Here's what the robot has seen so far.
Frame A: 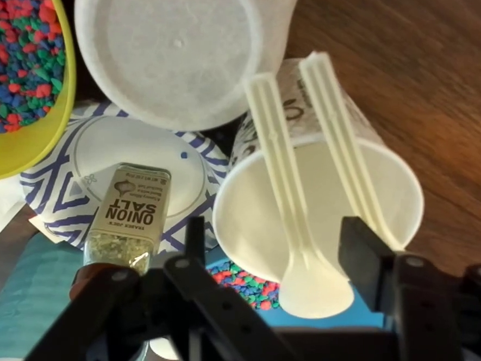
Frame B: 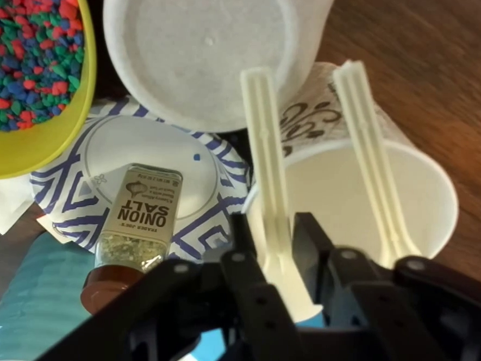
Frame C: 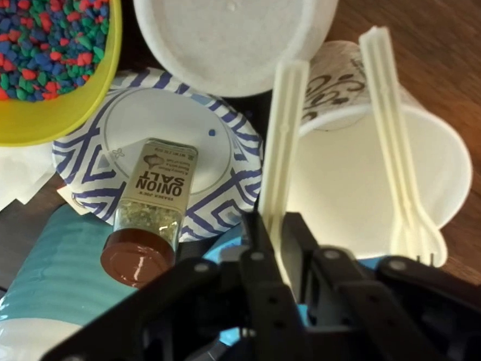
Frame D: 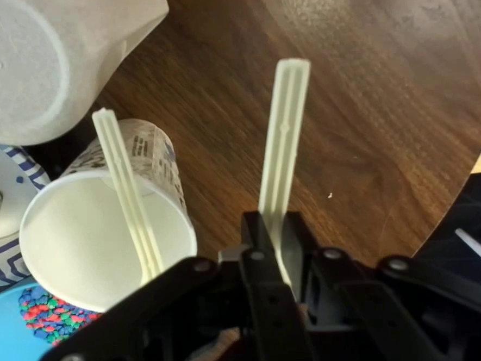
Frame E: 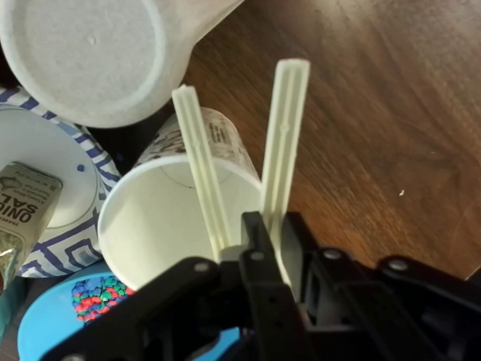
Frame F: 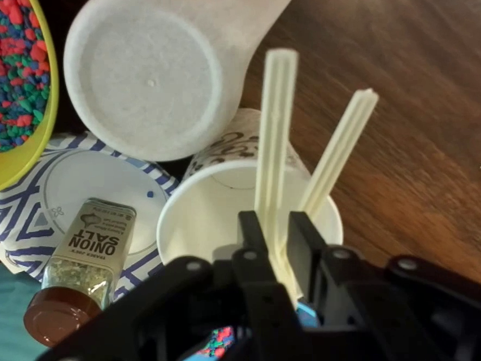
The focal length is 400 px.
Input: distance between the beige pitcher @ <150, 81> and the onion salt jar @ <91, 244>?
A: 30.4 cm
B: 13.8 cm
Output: B
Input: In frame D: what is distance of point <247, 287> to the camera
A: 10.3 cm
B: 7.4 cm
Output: A
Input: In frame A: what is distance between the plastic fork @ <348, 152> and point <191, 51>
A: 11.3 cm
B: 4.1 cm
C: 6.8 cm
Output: C
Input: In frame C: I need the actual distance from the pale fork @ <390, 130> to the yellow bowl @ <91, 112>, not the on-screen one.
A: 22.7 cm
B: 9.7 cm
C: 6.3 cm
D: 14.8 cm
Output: D
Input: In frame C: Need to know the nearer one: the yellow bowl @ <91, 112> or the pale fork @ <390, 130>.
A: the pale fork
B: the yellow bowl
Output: A
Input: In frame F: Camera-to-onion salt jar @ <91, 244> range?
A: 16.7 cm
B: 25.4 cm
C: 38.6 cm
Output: B
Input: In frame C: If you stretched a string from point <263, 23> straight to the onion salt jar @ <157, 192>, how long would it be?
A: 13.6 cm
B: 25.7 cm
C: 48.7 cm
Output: A
